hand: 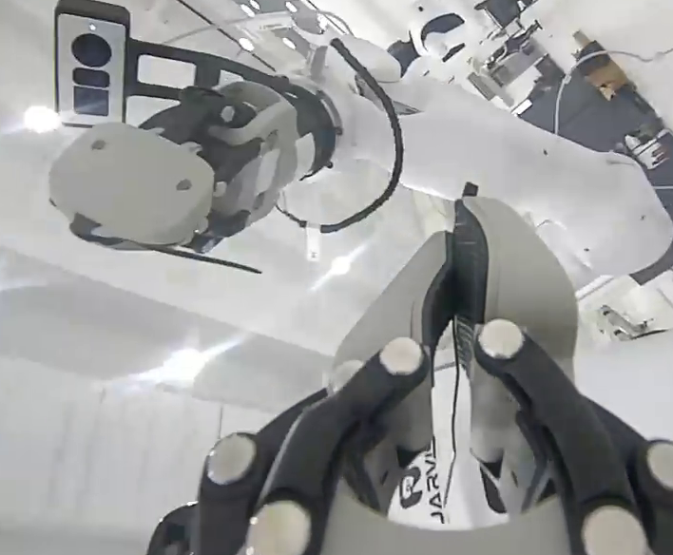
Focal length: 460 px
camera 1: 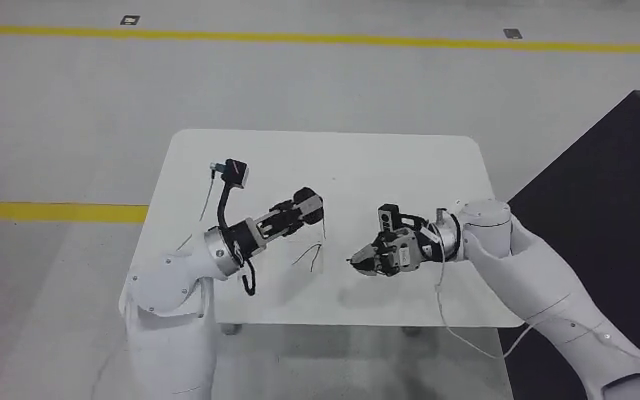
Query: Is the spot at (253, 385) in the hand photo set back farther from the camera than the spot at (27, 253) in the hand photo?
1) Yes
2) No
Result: 1)
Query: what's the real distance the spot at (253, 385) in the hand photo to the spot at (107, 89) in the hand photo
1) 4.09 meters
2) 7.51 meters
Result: 1)
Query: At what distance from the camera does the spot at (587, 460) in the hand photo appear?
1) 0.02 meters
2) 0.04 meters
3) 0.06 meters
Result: 3)
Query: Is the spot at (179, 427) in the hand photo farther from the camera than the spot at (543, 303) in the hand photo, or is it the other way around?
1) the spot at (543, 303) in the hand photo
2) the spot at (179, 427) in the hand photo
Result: 2)
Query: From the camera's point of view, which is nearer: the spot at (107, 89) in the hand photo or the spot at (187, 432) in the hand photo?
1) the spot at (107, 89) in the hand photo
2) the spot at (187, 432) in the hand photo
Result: 1)
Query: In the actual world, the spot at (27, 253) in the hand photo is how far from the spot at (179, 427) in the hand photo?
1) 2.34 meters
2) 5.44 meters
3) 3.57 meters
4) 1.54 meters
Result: 4)
